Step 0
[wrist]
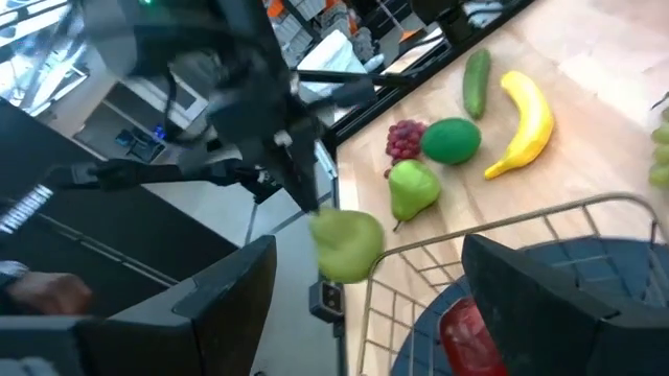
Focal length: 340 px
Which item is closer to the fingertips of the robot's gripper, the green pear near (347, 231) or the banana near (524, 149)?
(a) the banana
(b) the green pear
b
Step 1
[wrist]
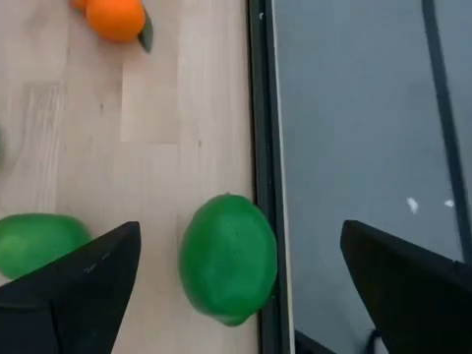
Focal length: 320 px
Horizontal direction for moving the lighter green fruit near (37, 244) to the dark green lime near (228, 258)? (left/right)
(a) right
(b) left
a
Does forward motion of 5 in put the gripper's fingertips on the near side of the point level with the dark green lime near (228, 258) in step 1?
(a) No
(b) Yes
a
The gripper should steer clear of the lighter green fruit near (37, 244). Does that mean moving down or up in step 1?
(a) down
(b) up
b
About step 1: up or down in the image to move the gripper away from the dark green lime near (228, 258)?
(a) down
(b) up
b
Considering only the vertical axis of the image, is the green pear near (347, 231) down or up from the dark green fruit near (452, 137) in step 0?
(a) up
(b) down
b
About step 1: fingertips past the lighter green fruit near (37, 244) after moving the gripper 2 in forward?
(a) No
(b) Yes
a
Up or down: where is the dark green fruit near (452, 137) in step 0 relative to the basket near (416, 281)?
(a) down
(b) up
b
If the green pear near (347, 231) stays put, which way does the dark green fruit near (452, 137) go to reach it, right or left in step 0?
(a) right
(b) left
b
